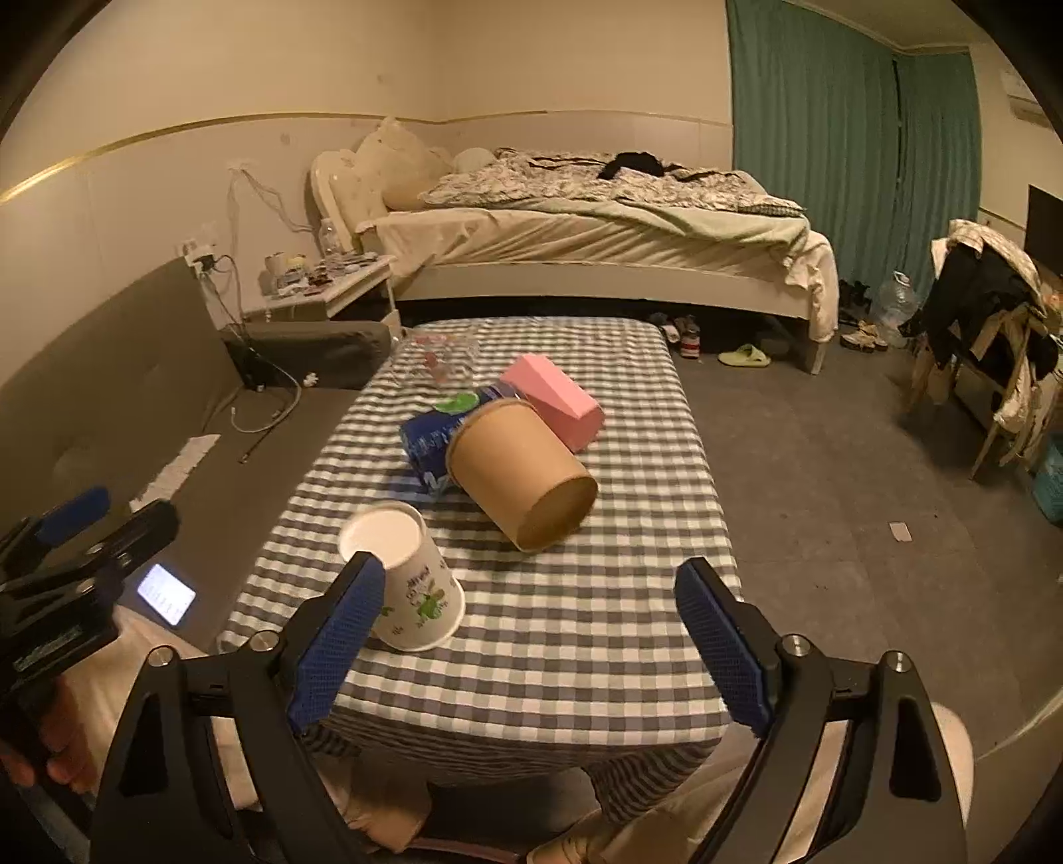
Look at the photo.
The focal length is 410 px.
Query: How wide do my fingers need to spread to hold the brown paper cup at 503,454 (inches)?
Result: 2.9 in
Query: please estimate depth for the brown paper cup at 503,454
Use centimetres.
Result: I'd estimate 28.3 cm.
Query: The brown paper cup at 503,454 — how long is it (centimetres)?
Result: Roughly 11.7 cm.
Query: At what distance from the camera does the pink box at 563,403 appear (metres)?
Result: 0.365 m from the camera.
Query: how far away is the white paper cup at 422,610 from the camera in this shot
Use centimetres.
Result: It's about 22.4 cm away.
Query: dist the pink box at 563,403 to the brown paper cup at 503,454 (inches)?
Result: About 4.1 in, straight-line.
